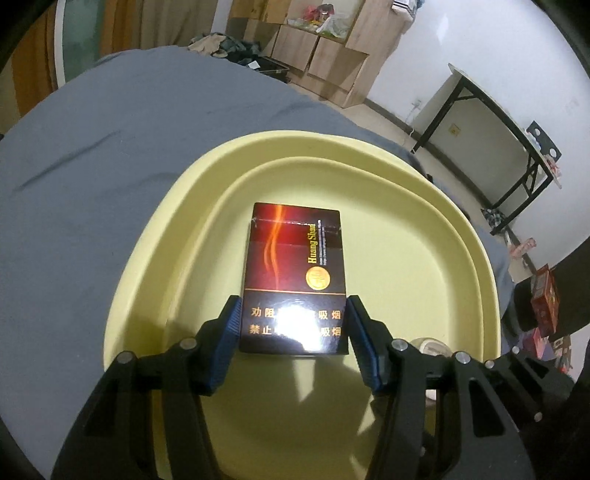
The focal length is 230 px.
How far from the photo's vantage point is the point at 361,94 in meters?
1.550

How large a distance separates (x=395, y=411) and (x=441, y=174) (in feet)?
6.871

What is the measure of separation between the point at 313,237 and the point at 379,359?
8.6 centimetres

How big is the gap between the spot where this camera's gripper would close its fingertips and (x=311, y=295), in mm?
13

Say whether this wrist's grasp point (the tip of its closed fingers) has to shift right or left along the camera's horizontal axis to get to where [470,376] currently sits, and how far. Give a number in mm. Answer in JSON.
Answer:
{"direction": "right", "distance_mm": 62}

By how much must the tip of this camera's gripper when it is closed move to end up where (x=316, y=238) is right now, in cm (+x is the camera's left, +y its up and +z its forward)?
(-1.3, 4.1, 1.1)

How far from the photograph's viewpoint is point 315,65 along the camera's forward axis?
1.254 metres

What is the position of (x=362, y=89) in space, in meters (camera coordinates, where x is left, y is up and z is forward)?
(-0.553, 1.318, 1.503)

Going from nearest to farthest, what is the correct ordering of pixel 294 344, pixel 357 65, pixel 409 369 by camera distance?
pixel 409 369
pixel 294 344
pixel 357 65

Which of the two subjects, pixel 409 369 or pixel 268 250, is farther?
pixel 268 250

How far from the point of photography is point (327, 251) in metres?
0.140

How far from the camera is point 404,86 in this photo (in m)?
1.427

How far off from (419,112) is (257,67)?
139.6cm

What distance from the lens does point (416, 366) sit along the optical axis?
2.54 inches

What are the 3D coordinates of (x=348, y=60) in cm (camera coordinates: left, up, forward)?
(-36.1, 130.1, 115.2)

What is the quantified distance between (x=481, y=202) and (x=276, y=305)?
2444 mm

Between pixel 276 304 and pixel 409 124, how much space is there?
218.2 cm

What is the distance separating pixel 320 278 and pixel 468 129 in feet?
7.208

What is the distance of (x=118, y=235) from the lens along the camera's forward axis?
134 millimetres

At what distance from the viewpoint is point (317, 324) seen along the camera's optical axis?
121mm

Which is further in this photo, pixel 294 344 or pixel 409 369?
pixel 294 344

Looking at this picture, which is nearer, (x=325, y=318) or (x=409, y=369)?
(x=409, y=369)

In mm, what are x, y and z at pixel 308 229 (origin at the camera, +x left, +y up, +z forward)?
(-8, 12, 144)

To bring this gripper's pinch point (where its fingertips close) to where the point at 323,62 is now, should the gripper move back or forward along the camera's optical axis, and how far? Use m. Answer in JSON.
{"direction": "forward", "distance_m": 1.086}

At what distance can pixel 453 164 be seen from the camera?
1658 mm

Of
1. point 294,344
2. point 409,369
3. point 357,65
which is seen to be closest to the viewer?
point 409,369

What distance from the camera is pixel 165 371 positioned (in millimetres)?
60
